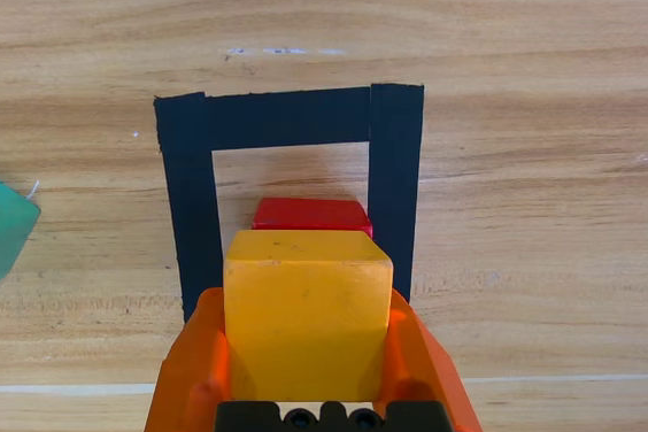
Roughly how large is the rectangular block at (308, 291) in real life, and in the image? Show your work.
Real size ≈ 4.6 cm
Opposite edges: (308, 231), (308, 400)
Size in pixels = 400 − 231 = 169 px
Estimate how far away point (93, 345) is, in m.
0.215
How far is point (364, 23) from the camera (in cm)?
16.1
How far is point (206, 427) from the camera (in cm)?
9.2
